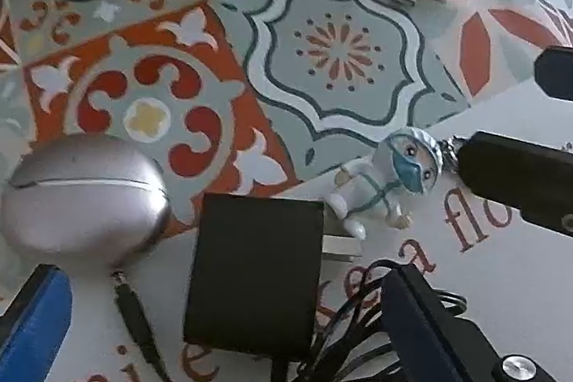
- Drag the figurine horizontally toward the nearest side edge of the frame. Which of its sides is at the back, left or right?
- left
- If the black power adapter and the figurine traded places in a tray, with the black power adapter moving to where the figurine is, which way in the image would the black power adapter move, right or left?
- right
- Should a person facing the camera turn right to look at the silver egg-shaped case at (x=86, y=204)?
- yes
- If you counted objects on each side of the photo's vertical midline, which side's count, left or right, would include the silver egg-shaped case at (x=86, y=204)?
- left
